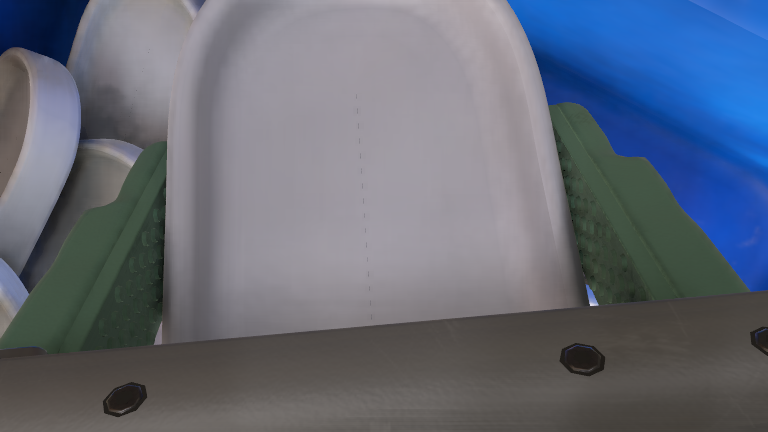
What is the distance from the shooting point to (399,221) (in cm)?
14.2

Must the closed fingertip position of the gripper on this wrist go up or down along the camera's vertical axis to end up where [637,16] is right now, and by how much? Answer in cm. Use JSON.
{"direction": "up", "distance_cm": 5.7}

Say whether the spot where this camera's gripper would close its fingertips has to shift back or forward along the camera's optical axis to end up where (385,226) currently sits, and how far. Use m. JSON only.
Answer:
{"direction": "back", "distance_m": 0.021}

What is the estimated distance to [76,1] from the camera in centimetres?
43.0

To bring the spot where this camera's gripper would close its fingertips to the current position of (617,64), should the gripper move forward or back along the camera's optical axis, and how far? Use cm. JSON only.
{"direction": "forward", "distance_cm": 15.0}

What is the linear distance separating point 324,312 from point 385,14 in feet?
0.244

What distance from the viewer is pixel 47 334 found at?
0.101 m

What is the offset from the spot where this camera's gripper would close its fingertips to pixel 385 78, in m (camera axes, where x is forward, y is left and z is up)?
(-0.009, -0.005, 0.018)

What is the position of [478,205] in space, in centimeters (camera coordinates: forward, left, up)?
(14.3, -2.1, 0.2)

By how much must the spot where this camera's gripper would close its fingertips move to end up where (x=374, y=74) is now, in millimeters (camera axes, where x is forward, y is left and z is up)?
(-9, -2, 19)

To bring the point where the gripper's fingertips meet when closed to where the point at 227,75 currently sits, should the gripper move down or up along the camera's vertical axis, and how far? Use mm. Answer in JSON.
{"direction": "up", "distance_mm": 18}

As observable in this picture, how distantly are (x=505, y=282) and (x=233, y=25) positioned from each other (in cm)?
8.6

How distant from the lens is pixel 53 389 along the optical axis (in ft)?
0.244

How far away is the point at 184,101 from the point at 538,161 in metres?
0.076

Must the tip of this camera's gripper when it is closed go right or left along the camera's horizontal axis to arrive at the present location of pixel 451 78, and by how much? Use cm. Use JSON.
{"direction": "right", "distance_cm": 2.0}

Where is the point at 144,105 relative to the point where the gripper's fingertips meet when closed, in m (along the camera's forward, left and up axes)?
(0.239, 0.143, 0.054)

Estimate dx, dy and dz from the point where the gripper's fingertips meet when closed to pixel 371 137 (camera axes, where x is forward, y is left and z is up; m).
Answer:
(-0.014, -0.002, 0.003)

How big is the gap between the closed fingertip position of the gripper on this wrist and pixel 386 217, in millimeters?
26

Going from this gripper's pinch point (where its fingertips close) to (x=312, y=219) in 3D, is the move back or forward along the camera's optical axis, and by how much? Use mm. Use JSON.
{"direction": "back", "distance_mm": 21}

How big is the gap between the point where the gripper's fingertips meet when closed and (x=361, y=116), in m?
0.015
